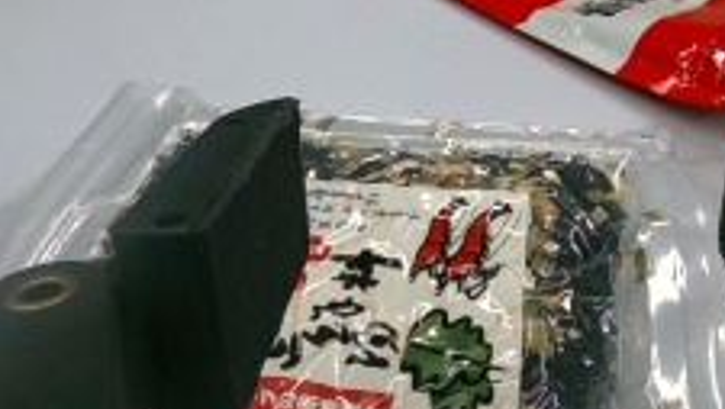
What is the distance between the pouch @ <420, 323> and the point at <539, 185>, measured point to point?
Answer: Approximately 2.8 inches.
In terms of depth, which comes first from the camera: the point at <75, 169> or the point at <539, 185>?
Answer: It looks like the point at <539, 185> is nearer.
The point at <691, 1> is how far from the camera?
Answer: I'd estimate 12.1 inches.
Which is the more faraway one, the pouch @ <420, 323> or the point at <278, 194>?
Answer: The pouch @ <420, 323>.
